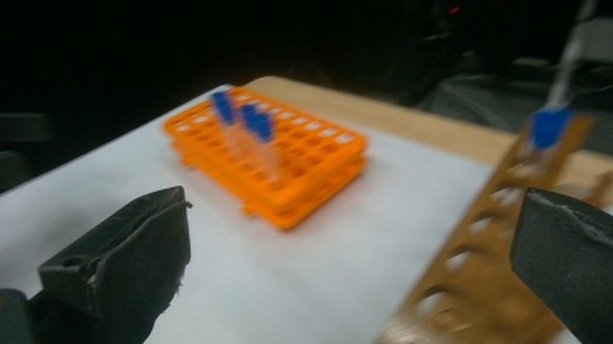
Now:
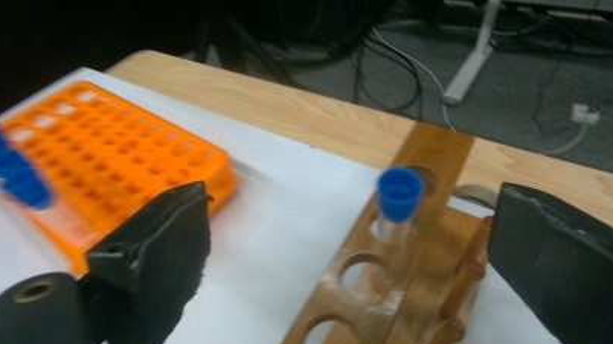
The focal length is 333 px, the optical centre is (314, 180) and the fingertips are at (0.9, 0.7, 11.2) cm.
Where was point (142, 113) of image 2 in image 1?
[289, 108]
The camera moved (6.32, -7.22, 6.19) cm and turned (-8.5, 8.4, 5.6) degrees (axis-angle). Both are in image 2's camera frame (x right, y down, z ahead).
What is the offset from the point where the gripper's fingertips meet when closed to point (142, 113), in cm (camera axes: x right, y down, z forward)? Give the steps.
Match in image 1: (289, 108)
Lens distortion: small
With the camera's turn undone = (289, 108) rotated by (8.5, -8.4, -5.6) degrees = (227, 57)
Parallax in x = 227 - 142 = 85 px
Pixels from centre = 227 - 314 = -87 px
Depth = (focal length · move right - pixels from centre · move ahead) / parallax = (333 · 6.32 - (-87) · 6.19) / 85 = (2104.56 - (-538.53)) / 85 = 2643.09 / 85 = 31.1 cm
Right of the camera = (x - centre x) · depth / focal length = (142 - 314) · 31.1 / 333 = -16.1 cm
Down from the camera = (y - centre y) · depth / focal length = (113 - 180) · 31.1 / 333 = -6.3 cm
From the fingertips = (right, down, depth) - fingertips = (-16.1, -6.3, 31.1) - (0.9, 0.7, 11.2) = (-17.0, -7.0, 19.9) cm
If I closed now, would that point be between the fingertips? no
